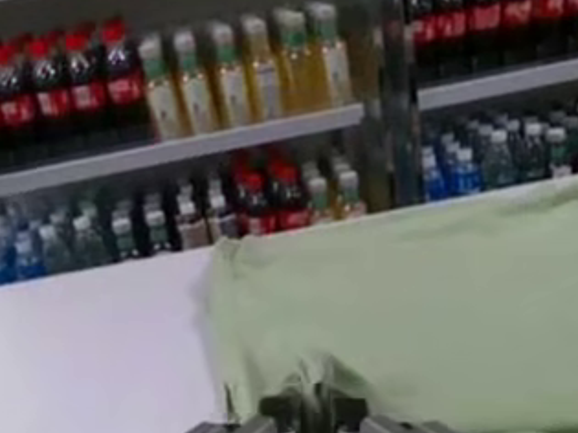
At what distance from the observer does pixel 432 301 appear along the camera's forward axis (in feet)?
1.166

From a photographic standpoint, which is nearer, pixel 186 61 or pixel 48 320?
pixel 48 320

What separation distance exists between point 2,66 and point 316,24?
0.636 metres

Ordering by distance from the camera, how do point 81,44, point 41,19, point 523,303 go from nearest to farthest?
1. point 523,303
2. point 81,44
3. point 41,19

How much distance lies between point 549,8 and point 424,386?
1250 mm

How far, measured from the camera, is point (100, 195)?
1.489m

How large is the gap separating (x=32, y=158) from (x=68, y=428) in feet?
3.505

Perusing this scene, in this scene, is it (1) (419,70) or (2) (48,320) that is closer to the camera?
(2) (48,320)

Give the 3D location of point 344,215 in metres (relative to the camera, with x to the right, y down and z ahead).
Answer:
(0.123, 0.000, 1.373)

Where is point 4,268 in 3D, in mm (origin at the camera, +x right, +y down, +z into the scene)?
(-621, 115, 1295)

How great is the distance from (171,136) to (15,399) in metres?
0.988

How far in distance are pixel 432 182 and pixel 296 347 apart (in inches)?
43.15

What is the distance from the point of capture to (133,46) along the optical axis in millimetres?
1258

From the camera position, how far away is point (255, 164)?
144.9 cm

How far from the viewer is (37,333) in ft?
1.295

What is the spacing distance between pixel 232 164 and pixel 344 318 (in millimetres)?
1146

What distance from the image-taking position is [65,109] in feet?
4.018

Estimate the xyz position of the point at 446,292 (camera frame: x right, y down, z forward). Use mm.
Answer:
(95, 46, 364)

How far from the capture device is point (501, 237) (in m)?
0.418

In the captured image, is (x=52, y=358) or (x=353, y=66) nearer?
(x=52, y=358)

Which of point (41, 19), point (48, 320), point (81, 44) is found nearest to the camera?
point (48, 320)

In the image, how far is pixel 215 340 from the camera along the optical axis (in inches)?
13.59

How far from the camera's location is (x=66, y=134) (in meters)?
1.255
